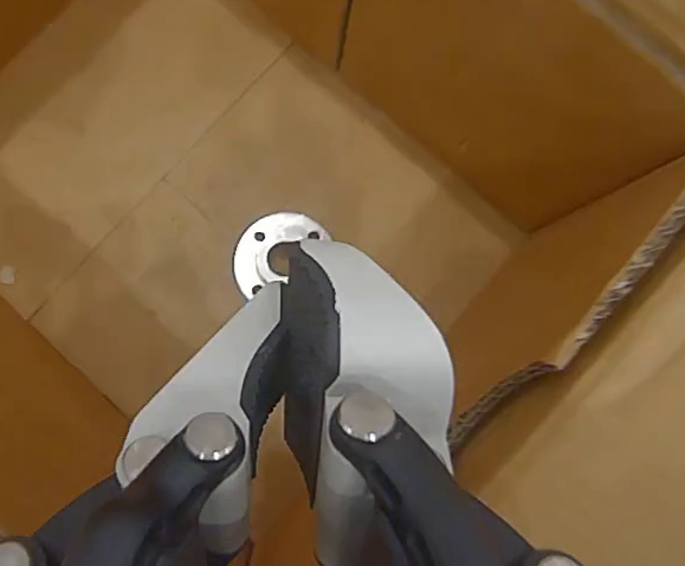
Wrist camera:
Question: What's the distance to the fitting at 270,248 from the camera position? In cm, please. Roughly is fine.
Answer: 30

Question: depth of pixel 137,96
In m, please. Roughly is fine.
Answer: 0.32

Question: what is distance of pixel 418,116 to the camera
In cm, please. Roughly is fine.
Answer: 30

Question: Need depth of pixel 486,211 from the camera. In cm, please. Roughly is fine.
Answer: 32

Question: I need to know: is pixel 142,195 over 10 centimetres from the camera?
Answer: yes

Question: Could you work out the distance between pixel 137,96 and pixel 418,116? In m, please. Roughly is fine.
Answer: 0.16

